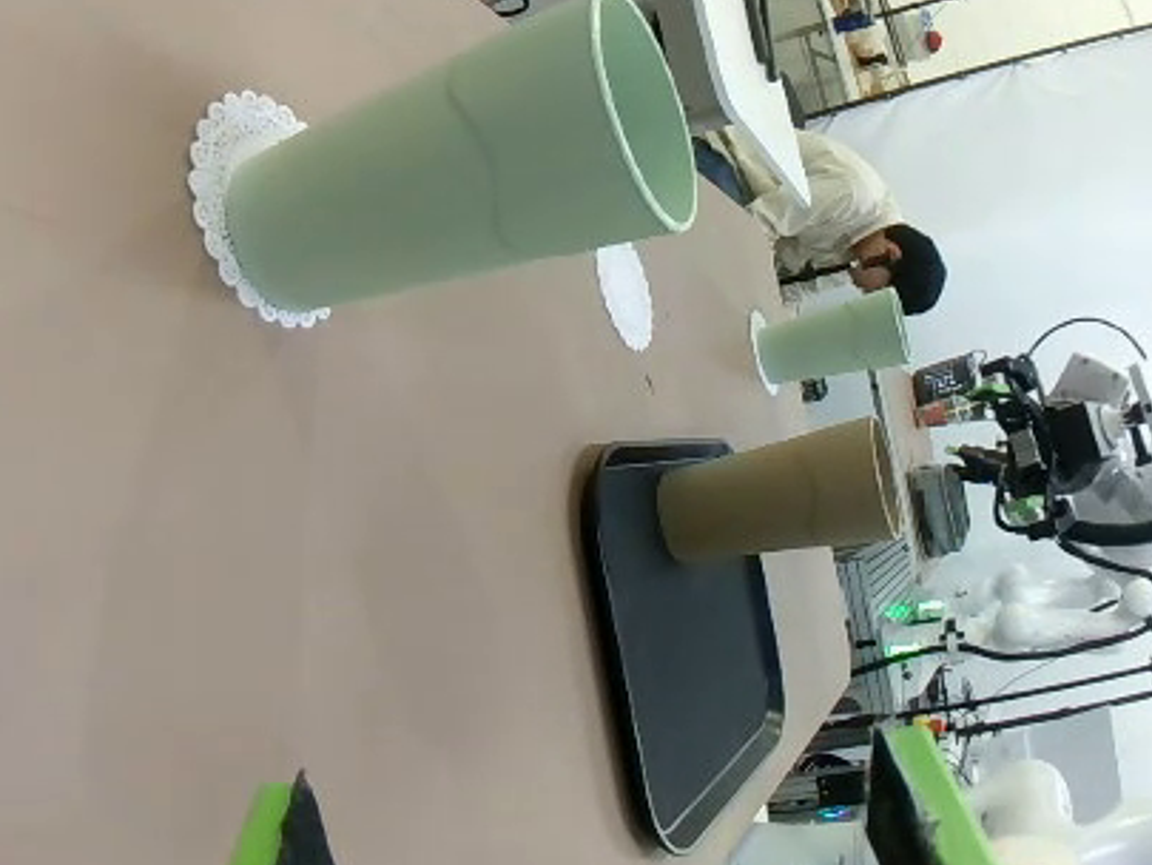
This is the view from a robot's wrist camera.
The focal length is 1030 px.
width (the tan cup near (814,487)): 7 cm
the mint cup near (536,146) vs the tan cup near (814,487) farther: the tan cup
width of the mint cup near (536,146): 7 cm
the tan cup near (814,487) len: 16 cm
